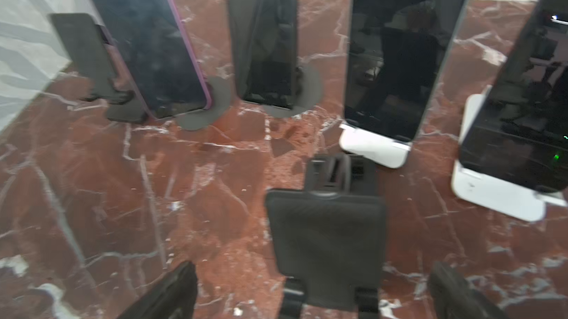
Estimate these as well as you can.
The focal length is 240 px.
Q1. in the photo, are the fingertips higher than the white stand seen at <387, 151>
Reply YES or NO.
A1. NO.

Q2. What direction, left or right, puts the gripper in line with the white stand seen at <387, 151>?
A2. right

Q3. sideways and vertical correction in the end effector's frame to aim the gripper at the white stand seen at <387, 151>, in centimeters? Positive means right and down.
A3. 7.4, 2.8

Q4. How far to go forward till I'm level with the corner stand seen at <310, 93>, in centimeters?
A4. 22.7

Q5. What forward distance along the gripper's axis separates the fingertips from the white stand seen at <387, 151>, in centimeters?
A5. 14.3

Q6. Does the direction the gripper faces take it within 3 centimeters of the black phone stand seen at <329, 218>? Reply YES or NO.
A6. YES.

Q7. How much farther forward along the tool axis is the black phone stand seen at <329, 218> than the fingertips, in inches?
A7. 1.4

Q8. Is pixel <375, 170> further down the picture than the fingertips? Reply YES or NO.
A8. NO.

